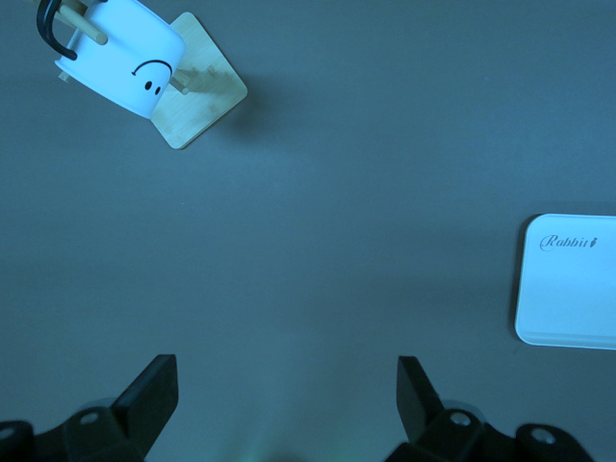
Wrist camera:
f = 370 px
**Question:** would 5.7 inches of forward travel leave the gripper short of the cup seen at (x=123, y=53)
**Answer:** Yes

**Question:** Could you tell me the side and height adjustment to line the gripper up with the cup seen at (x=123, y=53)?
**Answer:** Left by 6.3 inches, up by 8.3 inches

